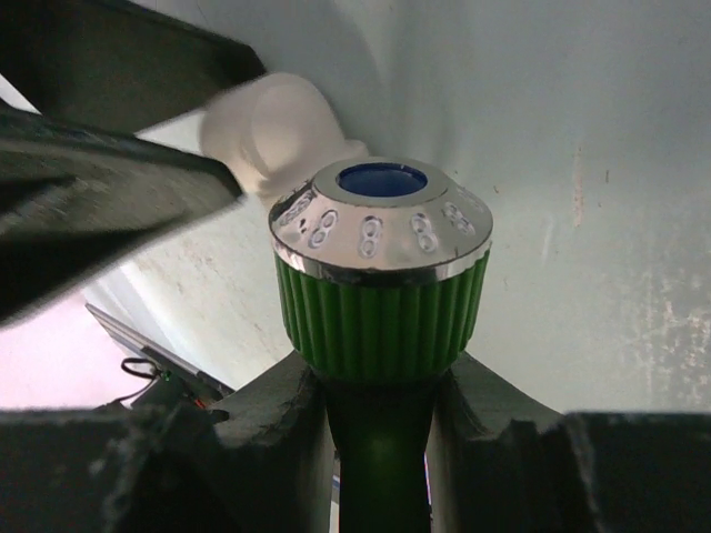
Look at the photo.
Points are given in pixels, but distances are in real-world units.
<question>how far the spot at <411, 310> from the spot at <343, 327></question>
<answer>My estimate is 1.2 cm.</answer>
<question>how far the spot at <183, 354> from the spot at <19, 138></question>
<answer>My estimate is 48.5 cm.</answer>
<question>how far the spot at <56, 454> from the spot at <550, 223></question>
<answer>My estimate is 12.4 cm.</answer>
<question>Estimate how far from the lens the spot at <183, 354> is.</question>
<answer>I'd say 55.6 cm.</answer>
